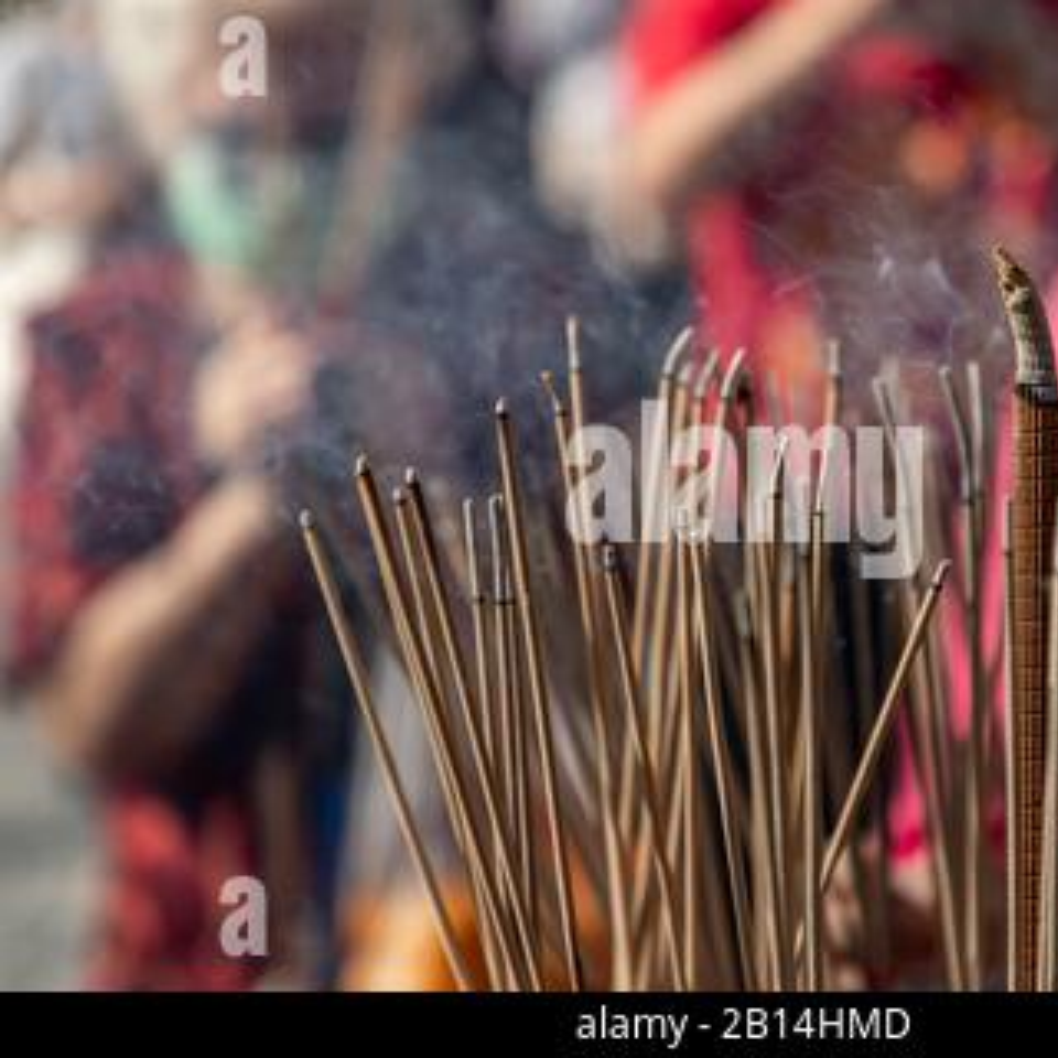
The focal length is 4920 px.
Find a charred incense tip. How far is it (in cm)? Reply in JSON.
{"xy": [1026, 328], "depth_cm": 114.5}
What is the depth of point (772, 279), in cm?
139.7
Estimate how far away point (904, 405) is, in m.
1.358
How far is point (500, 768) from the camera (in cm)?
124.0
